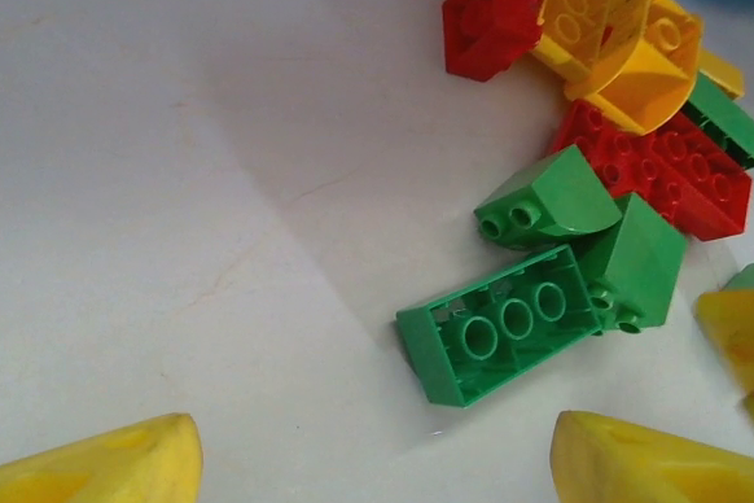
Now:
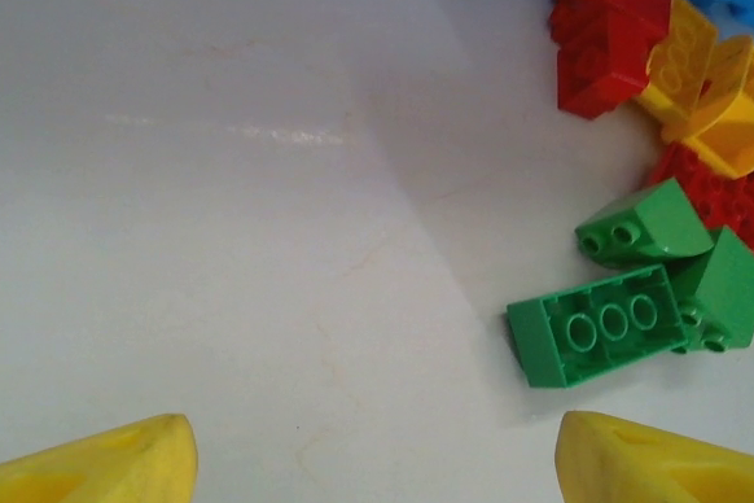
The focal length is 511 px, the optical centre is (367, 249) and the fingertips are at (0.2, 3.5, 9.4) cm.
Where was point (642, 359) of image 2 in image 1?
[551, 356]
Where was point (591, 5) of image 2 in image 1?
out of view
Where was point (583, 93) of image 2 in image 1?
[470, 53]
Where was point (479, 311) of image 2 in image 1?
[366, 323]
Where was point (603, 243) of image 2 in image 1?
[502, 225]
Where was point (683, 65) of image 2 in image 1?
[581, 11]
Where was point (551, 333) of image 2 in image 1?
[442, 346]
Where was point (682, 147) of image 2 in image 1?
[584, 105]
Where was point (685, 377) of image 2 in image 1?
[604, 359]
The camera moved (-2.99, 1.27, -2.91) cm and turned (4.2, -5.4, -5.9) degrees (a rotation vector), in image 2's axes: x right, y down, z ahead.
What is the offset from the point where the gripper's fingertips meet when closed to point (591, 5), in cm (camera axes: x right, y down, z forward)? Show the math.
Same point in image 1: out of view, so can't triangulate
Depth by eye ≈ 21.4 cm
Right of the camera = (x − centre x) × depth / focal length = (591 − 367) × 21.4 / 511 = 9.4 cm
Down from the camera = (y − centre y) × depth / focal length = (5 − 249) × 21.4 / 511 = -10.2 cm
From the fingertips = (right, down, depth) − fingertips = (9.4, -10.2, 21.4) − (0.2, 3.5, 9.4) = (9.2, -13.7, 12.0) cm
Would the fingertips close on that exact spot? no
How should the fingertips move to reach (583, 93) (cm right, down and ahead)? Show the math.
Same point in image 1: (470, 53)
Lens distortion: small
Corrected for the turn = (470, 53) rotated by (-4.2, 5.4, 5.9) degrees = (536, 104)
Shift in x = 536 − 583 = -47 px
Pixels from centre = 536 − 367 = 169 px
Depth = (focal length × move right − pixels from centre × move ahead) / shift = (511 × (-2.99) − 169 × (-2.91)) / (-47) = (-1527.89 − (-491.79)) / (-47) = -1036.1 / (-47) = 22.0 cm
Right of the camera = (x − centre x) × depth / focal length = (583 − 367) × 22.0 / 511 = 9.3 cm
Down from the camera = (y − centre y) × depth / focal length = (93 − 249) × 22.0 / 511 = -6.7 cm
From the fingertips = (right, down, depth) − fingertips = (9.3, -6.7, 22.0) − (0.2, 3.5, 9.4) = (9.1, -10.2, 12.6) cm
Would the fingertips close on that exact spot? no
